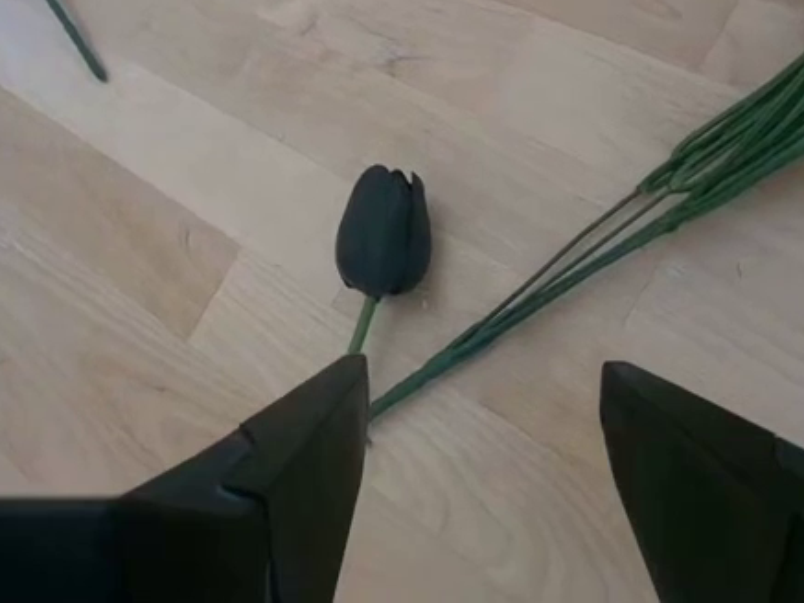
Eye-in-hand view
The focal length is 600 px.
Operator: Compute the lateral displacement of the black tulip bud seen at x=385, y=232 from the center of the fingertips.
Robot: Close to 1.1 in to the left.
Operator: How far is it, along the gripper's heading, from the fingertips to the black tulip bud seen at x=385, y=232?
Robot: 4.0 in.
